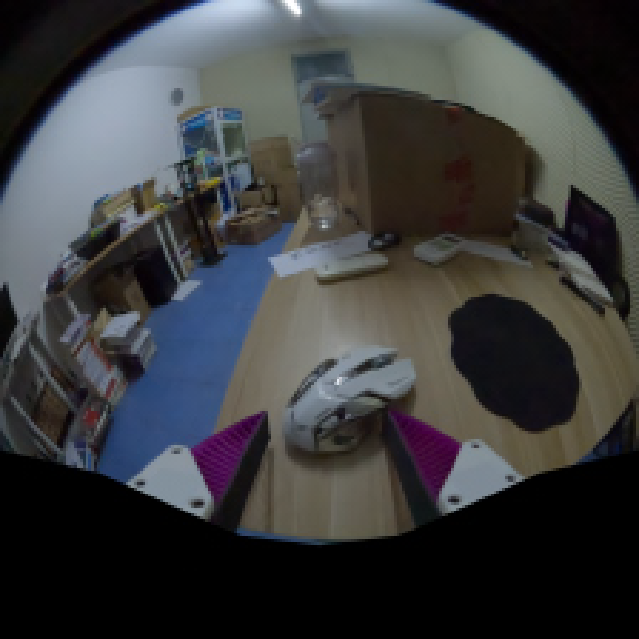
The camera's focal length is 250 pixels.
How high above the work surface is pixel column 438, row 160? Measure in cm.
17.1 centimetres
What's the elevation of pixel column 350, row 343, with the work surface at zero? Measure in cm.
0.0 centimetres
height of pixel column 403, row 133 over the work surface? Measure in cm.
22.5 centimetres
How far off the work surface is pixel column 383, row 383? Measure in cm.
3.9 centimetres
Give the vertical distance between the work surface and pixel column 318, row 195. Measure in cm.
8.4 centimetres
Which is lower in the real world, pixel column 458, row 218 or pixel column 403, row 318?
pixel column 403, row 318
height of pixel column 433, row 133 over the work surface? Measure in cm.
23.1 centimetres
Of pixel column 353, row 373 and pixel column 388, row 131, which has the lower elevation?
pixel column 353, row 373
